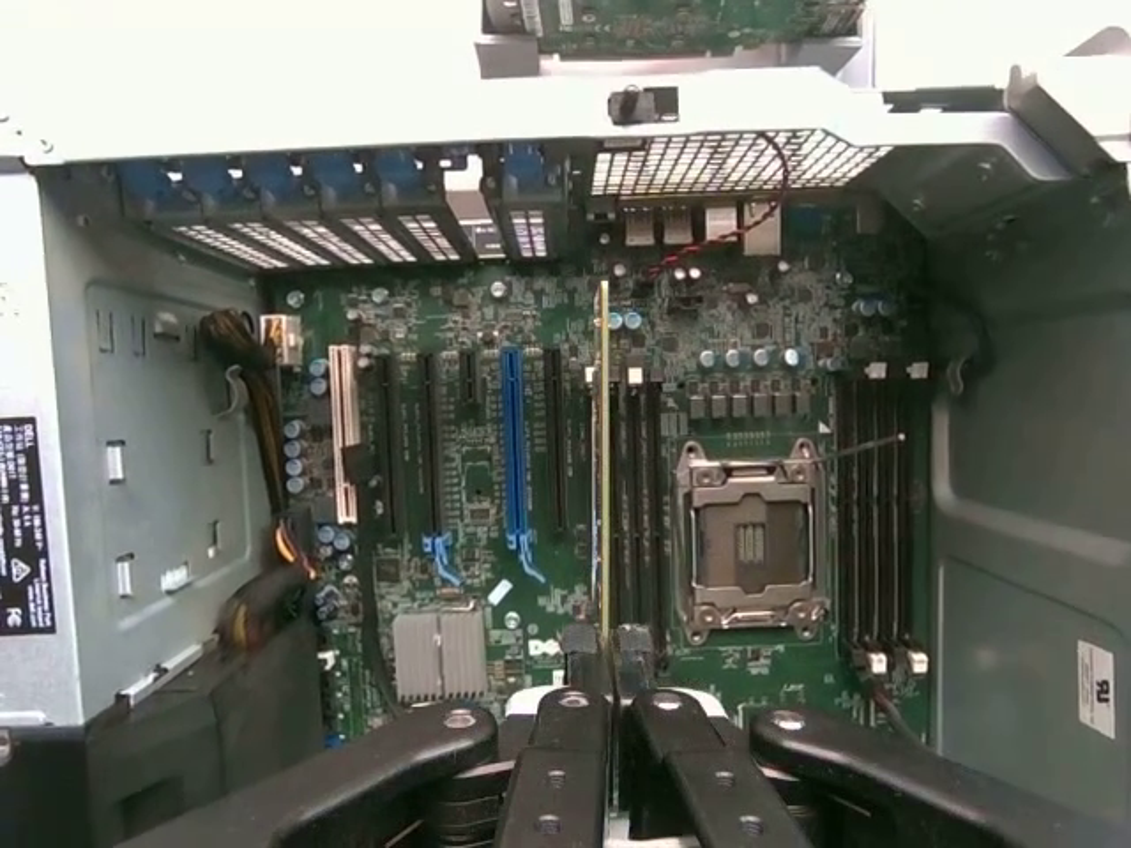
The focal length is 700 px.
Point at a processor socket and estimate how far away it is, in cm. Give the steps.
Location: (751, 564)
Opposite edges: (747, 460), (752, 626)
Size in the image = √((752 - 747)² + (626 - 460)²) = 166 px
Real size ≈ 8.4 cm
Depth = focal length × real size / size in the image = 700 × 8.4 / 166 = 35.4 cm
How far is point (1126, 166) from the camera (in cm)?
19.7
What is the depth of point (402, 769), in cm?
8.8
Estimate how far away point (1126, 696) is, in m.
0.234
